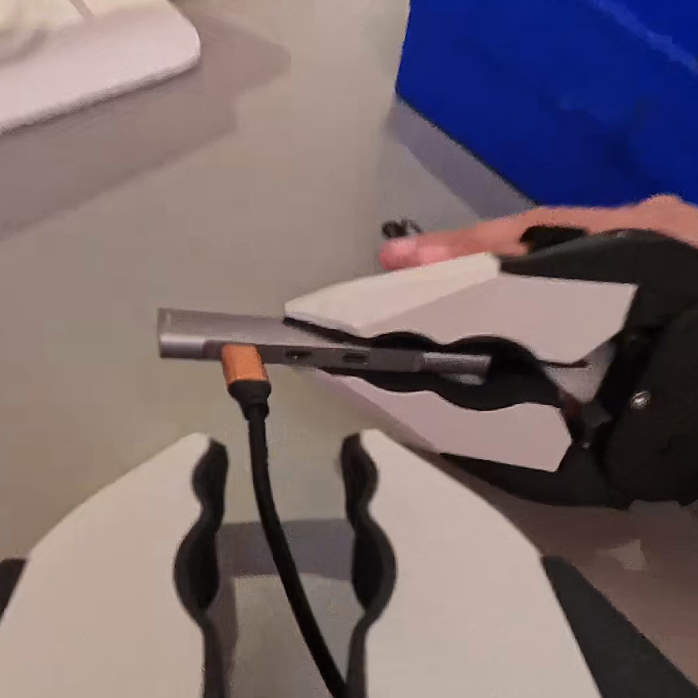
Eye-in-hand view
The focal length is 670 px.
Input: please estimate depth for pixel (610, 59)
(A) 35.2 cm (B) 21.5 cm (C) 13.1 cm
Output: A
Input: Please tell me the depth of pixel (396, 385) as seen from the camera.
(A) 44.2 cm (B) 22.1 cm (C) 31.2 cm (D) 15.6 cm
Output: B
Input: Pixel (260, 444): less than 30 cm from camera?
(A) No (B) Yes
Output: B
Input: Please tell me the depth of pixel (327, 462) as seen from the camera.
(A) 51.3 cm (B) 29.2 cm (C) 16.6 cm
Output: B
Input: How far away does pixel (442, 557) sit from the point where this was shot?
(A) 6.1 cm (B) 13.6 cm (C) 9.1 cm
Output: C
Input: For this image, determine the depth of pixel (101, 262).
(A) 107.3 cm (B) 33.0 cm (C) 18.3 cm (D) 59.5 cm
Output: B
